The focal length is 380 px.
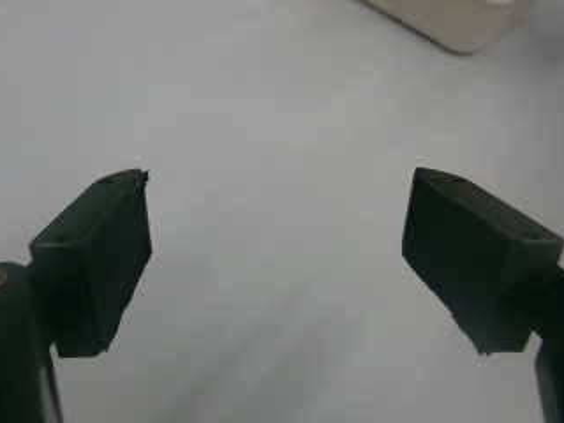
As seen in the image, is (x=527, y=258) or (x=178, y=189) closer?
(x=527, y=258)

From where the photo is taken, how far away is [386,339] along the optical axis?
0.187 meters

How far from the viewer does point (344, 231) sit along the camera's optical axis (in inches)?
8.59

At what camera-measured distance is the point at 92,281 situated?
0.237ft

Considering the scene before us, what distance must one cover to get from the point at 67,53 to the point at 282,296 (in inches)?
9.23

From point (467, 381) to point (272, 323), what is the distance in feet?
0.309

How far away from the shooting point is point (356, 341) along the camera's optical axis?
0.184 m

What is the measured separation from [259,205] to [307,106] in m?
0.095

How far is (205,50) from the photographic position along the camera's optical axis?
0.293 metres

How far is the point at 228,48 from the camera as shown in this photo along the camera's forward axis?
0.299m

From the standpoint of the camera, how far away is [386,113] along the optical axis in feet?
0.930

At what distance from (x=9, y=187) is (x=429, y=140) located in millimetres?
264

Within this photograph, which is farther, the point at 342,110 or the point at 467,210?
the point at 342,110

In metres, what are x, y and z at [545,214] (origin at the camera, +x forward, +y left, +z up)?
(0.252, -0.165, -0.002)

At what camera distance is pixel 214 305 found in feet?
0.592

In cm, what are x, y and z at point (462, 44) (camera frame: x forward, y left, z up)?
(33.1, -15.0, 14.0)

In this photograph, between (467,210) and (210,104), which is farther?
(210,104)
